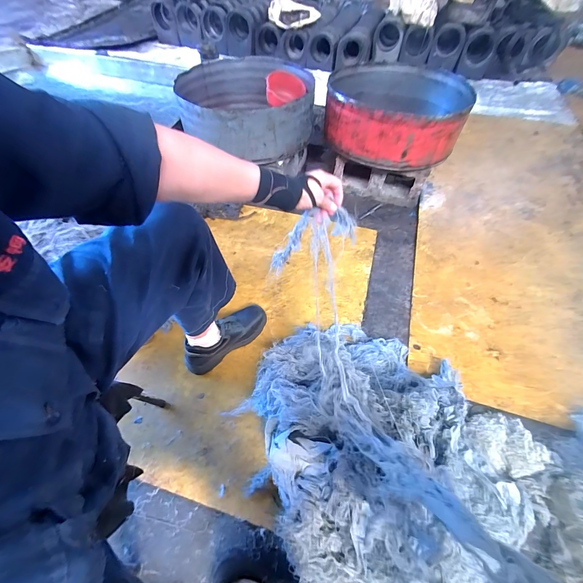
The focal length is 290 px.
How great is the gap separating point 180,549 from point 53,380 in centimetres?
56.3

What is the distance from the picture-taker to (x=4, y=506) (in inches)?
7.16

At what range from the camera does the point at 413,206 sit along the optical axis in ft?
4.116

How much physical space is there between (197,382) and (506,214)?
4.537ft

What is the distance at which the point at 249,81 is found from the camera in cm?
139.3

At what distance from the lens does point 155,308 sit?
20.13 inches

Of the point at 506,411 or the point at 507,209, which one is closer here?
the point at 506,411

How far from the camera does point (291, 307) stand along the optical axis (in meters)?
0.968

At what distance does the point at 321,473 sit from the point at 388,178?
124.0 cm

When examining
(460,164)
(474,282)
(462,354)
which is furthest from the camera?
(460,164)

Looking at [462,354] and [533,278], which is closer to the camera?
[462,354]

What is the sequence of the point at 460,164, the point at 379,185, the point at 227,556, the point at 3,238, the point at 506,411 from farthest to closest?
the point at 460,164 → the point at 379,185 → the point at 506,411 → the point at 227,556 → the point at 3,238

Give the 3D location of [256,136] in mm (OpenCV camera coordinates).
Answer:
(-129, -567, 1061)

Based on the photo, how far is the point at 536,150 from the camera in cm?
154.7

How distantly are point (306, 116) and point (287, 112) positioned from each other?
101 mm

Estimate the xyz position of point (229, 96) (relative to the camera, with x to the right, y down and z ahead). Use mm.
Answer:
(-307, -959, 1434)

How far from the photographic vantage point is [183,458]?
702 millimetres

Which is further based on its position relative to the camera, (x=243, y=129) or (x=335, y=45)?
(x=335, y=45)

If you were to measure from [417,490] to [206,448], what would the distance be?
1.719ft

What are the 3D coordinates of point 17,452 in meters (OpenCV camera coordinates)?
(-0.201, 0.118, 0.213)

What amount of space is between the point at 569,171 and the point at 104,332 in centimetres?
199.8

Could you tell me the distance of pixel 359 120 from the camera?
1.032 metres

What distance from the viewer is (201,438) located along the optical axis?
73.2cm
